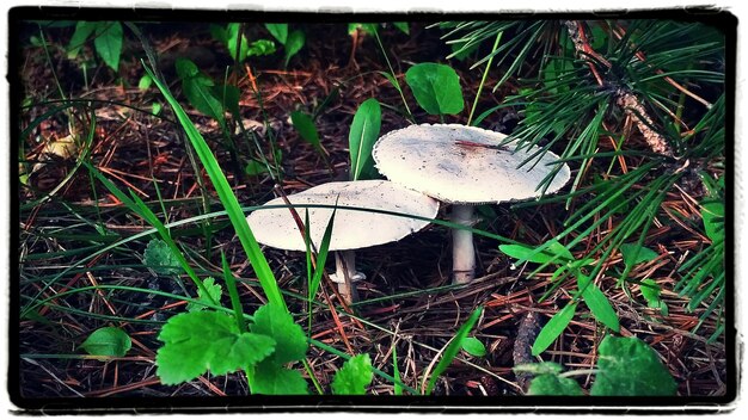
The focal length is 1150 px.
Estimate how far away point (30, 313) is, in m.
0.551
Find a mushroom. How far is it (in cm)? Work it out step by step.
Pixel: (463, 174)
Edges: (372, 150), (558, 189)
Size in pixels = sqrt((558 - 372)**2 + (189 - 150)**2) = 190 px
Physical size ~ 9.7 cm
Distance from the camera = focal length * physical size / size in pixels = 1150 * 9.7 / 190 = 58.7 cm
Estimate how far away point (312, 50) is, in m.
0.732
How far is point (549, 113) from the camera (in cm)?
56.3
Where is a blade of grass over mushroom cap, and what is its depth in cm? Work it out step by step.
Pixel: (225, 199)
Edges: (143, 63), (284, 307)
Size in pixels = sqrt((284 - 143)**2 + (307 - 63)**2) = 282 px
Physical size ~ 13.1 cm
Distance from the camera = focal length * physical size / size in pixels = 1150 * 13.1 / 282 = 53.4 cm
